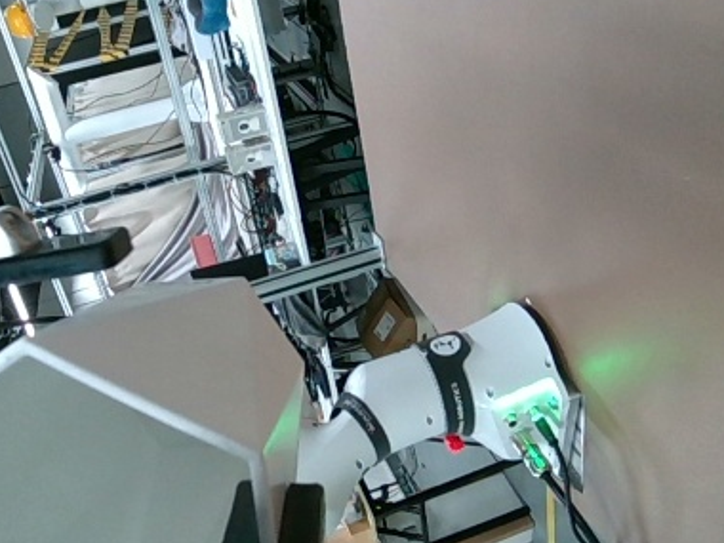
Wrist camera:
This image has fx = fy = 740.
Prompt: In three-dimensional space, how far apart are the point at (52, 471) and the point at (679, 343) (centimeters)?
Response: 60.2 cm

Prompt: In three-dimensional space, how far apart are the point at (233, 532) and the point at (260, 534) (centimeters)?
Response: 0.5 cm

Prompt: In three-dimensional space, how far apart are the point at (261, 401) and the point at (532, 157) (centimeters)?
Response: 71.8 cm

